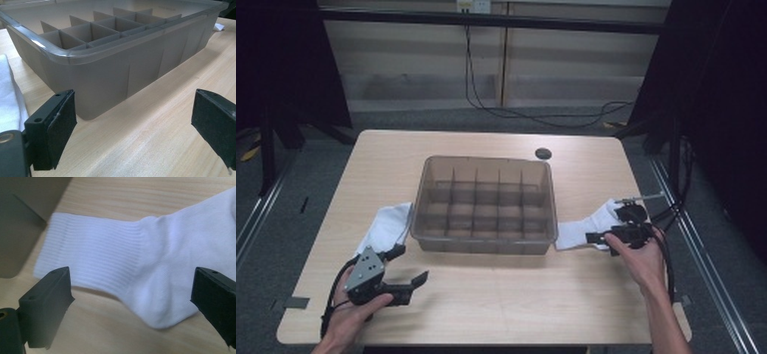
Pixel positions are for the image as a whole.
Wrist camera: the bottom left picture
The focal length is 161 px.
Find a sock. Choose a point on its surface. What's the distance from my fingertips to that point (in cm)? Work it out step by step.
Where the fingertips would meet: at (129, 277), depth ≈ 11.2 cm
Sock: at (153, 257), depth ≈ 14.1 cm
Ahead = object depth − fingertip depth = 14.1 − 11.2 = 2.9 cm
Right of the fingertips ≈ 2.3 cm
Down from the fingertips ≈ -1.5 cm
Total distance = √(ahead² + right² + down²) = √(2.9² + 2.3² + (-1.5)²) = 4.0 cm
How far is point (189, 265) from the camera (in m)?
0.133
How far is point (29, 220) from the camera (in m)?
0.151
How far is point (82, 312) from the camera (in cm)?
14.1
